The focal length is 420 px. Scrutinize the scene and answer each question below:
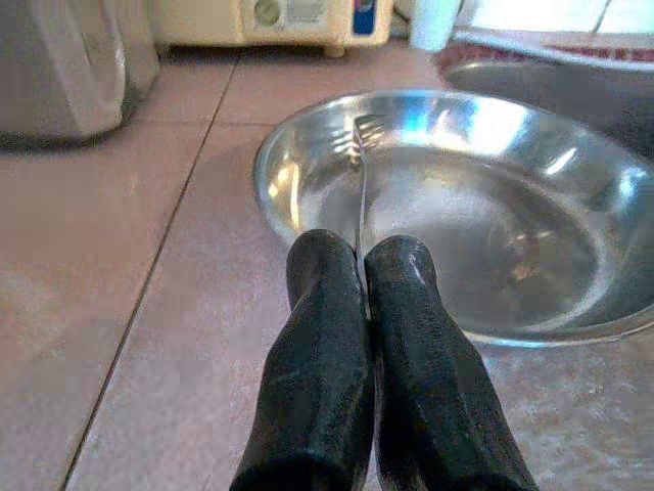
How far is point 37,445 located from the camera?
4.91 inches

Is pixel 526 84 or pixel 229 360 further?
pixel 526 84

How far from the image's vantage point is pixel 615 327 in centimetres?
12.5

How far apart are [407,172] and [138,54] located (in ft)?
0.620

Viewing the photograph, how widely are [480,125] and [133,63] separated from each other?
22.0 centimetres

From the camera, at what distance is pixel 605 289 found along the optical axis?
0.175 meters

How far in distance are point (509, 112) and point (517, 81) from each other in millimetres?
242

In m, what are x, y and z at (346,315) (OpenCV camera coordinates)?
(0.003, 0.011, 0.070)

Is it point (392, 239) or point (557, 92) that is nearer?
point (392, 239)

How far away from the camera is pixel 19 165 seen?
0.765 ft

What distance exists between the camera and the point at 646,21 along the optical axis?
50.4 cm

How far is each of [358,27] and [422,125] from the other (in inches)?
5.44

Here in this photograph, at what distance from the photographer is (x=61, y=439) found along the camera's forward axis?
0.414ft

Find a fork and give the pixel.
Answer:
[363,177]

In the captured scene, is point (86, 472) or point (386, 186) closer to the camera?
point (86, 472)

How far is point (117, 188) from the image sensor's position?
22.0 cm

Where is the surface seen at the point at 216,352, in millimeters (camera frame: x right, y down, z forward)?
(-41, 38, 150)

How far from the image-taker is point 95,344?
15.1 cm
